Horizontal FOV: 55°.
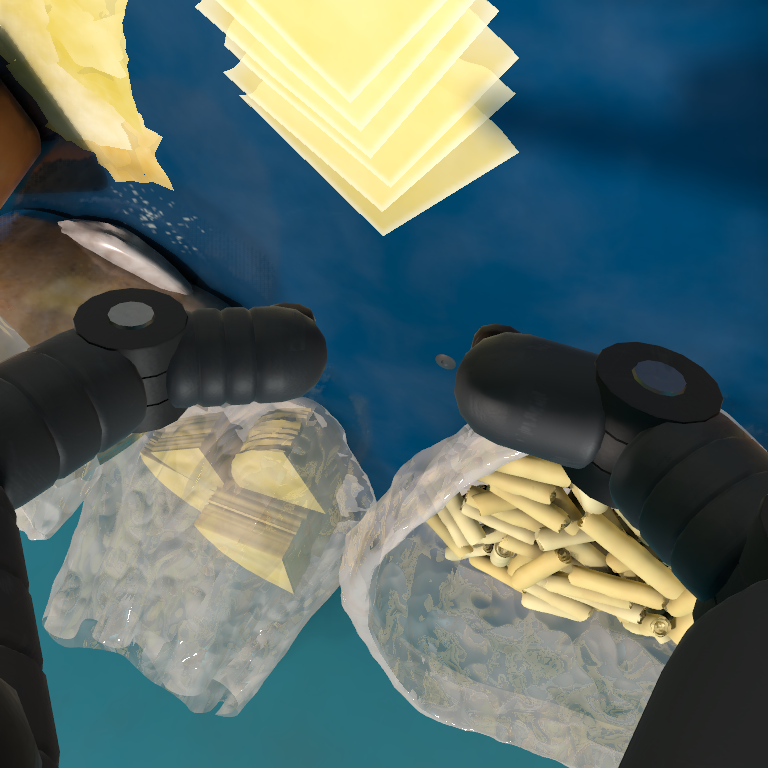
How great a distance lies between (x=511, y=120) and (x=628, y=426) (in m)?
0.143

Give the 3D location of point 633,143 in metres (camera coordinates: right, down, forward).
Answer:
(0.071, -0.069, 0.211)

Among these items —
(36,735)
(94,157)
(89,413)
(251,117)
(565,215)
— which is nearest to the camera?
(36,735)

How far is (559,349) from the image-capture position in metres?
0.115

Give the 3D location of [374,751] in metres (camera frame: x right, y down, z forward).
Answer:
(-0.006, 0.228, 0.458)

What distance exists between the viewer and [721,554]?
0.094 metres

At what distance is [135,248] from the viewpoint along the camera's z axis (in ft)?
1.140

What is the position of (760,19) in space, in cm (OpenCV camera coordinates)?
(8.8, -8.6, 17.3)

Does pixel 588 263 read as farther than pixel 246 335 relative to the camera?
Yes

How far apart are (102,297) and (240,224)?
8.39 inches

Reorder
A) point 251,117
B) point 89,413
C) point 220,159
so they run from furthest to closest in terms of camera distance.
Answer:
point 220,159 → point 251,117 → point 89,413

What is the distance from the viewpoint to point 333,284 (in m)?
0.322

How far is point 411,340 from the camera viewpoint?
33.1 cm

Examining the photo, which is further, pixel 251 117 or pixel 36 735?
pixel 251 117

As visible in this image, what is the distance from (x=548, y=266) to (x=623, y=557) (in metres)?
0.158

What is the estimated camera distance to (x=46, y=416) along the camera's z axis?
0.094 m

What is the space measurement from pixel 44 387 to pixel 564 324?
22.0 centimetres

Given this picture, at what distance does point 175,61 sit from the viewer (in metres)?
0.258

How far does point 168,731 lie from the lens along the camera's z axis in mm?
507

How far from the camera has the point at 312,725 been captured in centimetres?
48.0

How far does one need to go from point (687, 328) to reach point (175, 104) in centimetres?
20.3

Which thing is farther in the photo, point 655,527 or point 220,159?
point 220,159

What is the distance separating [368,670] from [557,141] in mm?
384
